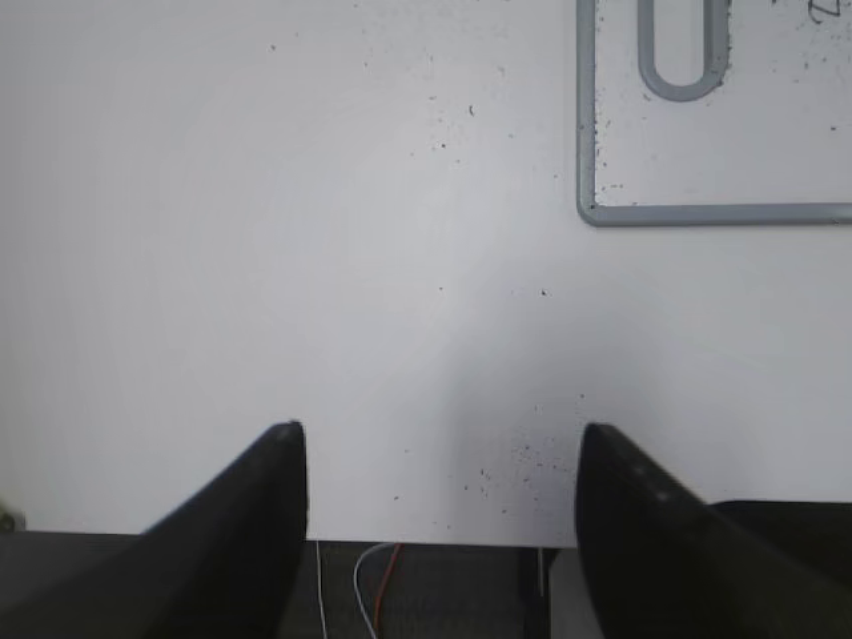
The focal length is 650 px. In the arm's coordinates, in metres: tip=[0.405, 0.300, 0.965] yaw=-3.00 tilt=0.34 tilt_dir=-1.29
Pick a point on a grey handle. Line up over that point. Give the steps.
Grey handle: at (716, 36)
Going straight down, the gripper lands at: (456, 359)
Gap right in the picture ≈ 0.117 m
Gap up in the picture ≈ 0.151 m
Picture right, in the arm's axes = (cos(yaw), sin(yaw)) = (cos(-3.00), sin(-3.00)) = (-0.990, -0.141)
Picture up, in the arm's axes = (-sin(yaw), cos(yaw)) = (0.141, -0.990)
Move = gap right × picture right + gap up × picture up = 0.117 × (-0.990, -0.141) + 0.151 × (0.141, -0.990) = (-0.095, -0.166) m
Goal = tip + move = (0.405, 0.300) + (-0.095, -0.166) = (0.310, 0.134) m
Length of the move = √((-0.095)² + (-0.166)²) = 0.191 m
Lined up before the move (within 0.02 m)? 0.191 ≥ 0.02, so no
